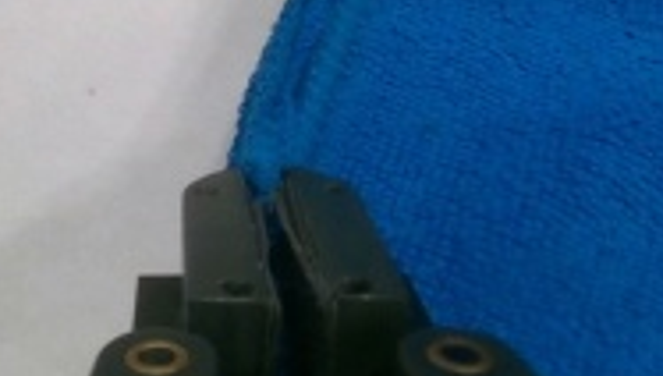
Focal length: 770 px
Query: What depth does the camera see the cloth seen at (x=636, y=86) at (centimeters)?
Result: 13.3 centimetres
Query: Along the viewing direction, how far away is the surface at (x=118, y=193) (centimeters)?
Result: 11.8 centimetres
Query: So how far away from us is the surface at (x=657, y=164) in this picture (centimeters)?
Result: 12.6 centimetres
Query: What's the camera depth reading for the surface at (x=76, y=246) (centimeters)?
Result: 11.2 centimetres
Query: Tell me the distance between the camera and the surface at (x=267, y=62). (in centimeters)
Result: 11.6 centimetres
